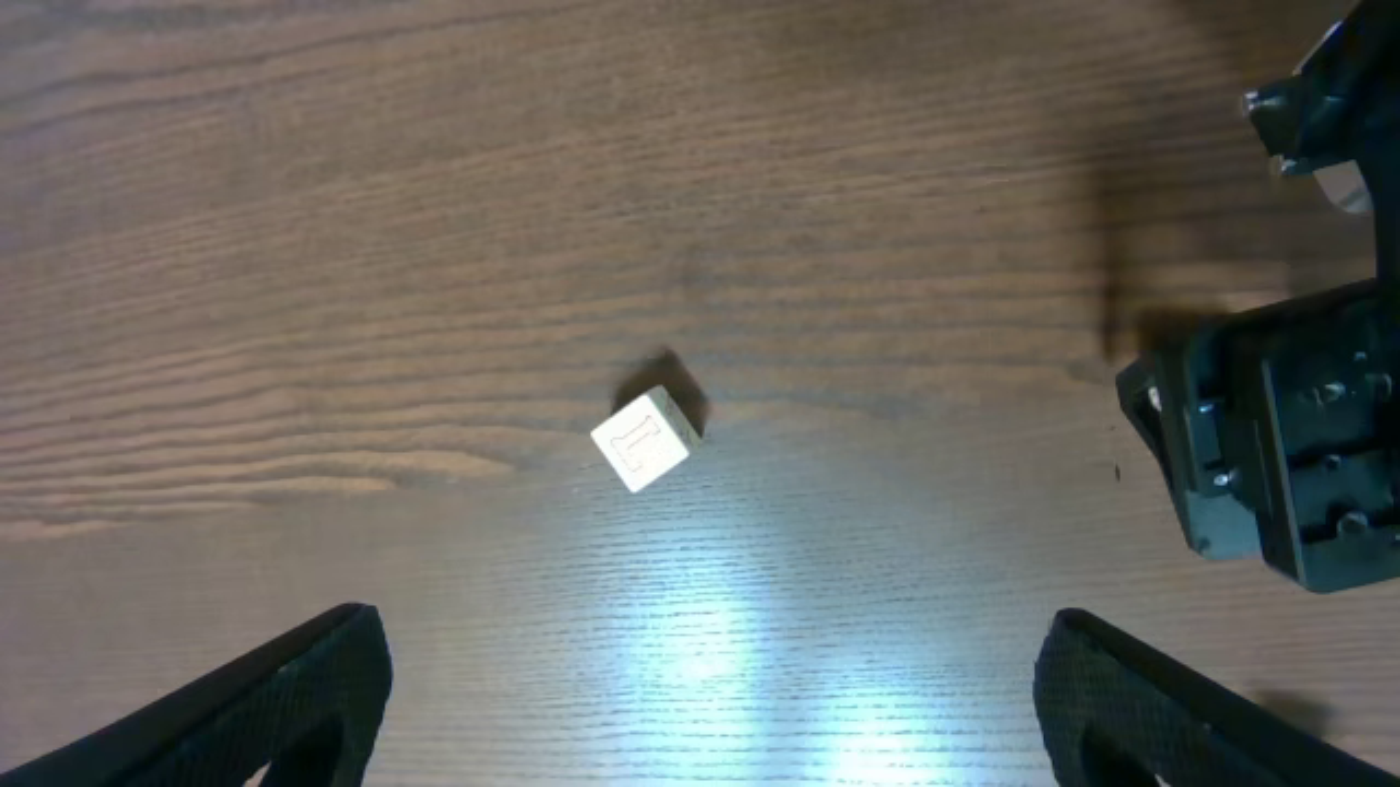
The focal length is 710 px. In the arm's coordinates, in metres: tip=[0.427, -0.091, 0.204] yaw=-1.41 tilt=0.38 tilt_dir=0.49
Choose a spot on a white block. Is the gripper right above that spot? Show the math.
White block: pixel (644, 438)
Going straight down, the gripper lands at: (767, 428)
Error right in the picture ≈ -0.048 m
Error up in the picture ≈ -0.001 m
Picture right, in the arm's axes = (cos(yaw), sin(yaw)) = (cos(-1.41), sin(-1.41)) = (0.160, -0.987)
Picture up, in the arm's axes = (-sin(yaw), cos(yaw)) = (0.987, 0.160)
Move = error right * picture right + error up * picture up = -0.048 * (0.160, -0.987) + (-0.001) * (0.987, 0.160) = (-0.009, 0.047) m
Target = tip + move = (0.427, -0.091) + (-0.009, 0.047) = (0.418, -0.044) m
Distance to move = sqrt((-0.009)^2 + 0.047^2) = 0.048 m
Lined up (within 0.02 m)? 0.048 >= 0.02, so no
